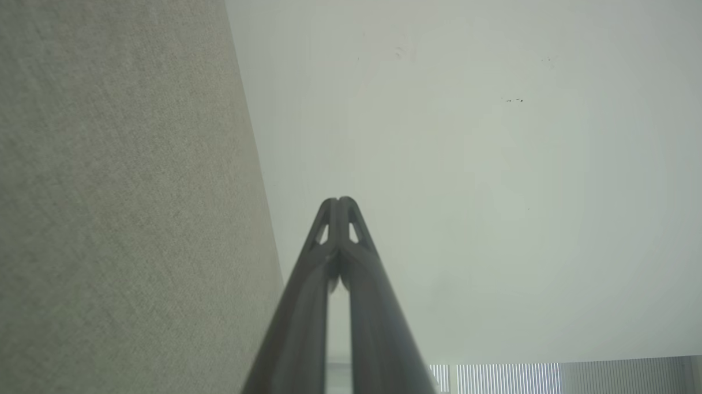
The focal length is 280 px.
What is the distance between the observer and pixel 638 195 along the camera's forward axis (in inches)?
29.79

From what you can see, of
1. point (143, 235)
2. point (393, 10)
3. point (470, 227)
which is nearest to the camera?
point (143, 235)

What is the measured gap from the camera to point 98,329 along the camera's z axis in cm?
15.6

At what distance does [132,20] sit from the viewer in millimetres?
172

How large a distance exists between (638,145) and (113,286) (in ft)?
3.331

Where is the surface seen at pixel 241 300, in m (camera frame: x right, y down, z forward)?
(-0.135, 0.128, 0.351)

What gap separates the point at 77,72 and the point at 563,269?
47.25 inches

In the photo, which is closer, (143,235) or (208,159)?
(143,235)

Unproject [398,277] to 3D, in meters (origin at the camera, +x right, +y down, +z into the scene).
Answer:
(0.150, 0.260, 0.915)

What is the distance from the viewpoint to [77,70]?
13.7 centimetres

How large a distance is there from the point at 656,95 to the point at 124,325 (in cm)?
98.7

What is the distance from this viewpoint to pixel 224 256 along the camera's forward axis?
30.4 centimetres

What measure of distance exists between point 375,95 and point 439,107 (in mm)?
145

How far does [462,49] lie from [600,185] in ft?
1.827

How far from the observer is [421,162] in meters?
0.690

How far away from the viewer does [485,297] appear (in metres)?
1.007

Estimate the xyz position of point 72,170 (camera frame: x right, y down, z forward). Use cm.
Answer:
(-14.2, -1.3, 13.7)

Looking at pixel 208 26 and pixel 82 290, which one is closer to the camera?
pixel 82 290

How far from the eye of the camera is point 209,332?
0.899ft

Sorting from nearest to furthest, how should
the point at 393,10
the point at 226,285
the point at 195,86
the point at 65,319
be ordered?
1. the point at 65,319
2. the point at 195,86
3. the point at 226,285
4. the point at 393,10

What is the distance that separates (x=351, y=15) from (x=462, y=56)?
235 mm

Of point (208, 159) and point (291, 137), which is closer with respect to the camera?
point (208, 159)

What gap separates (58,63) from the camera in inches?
5.01
